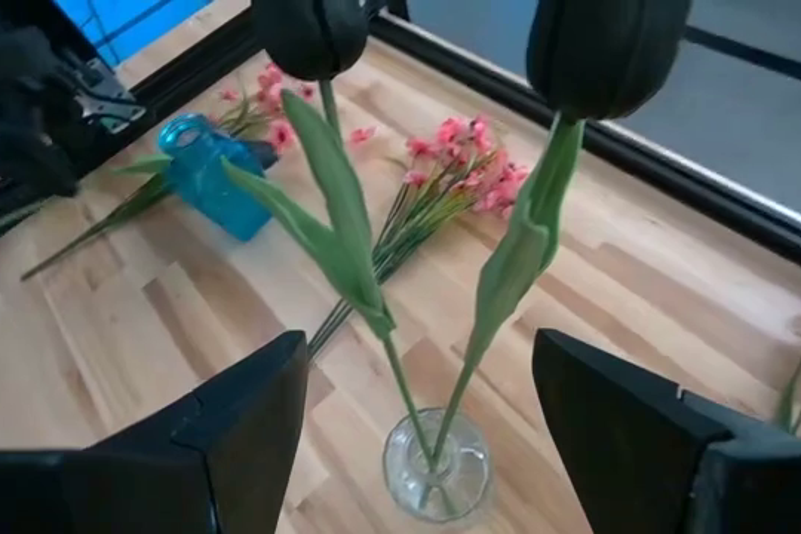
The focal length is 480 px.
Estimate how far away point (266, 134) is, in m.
0.567
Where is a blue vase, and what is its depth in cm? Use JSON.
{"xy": [192, 141], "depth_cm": 40.1}
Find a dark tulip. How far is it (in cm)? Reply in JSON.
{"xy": [604, 42], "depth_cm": 9.7}
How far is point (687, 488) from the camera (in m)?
0.061
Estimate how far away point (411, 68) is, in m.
0.576
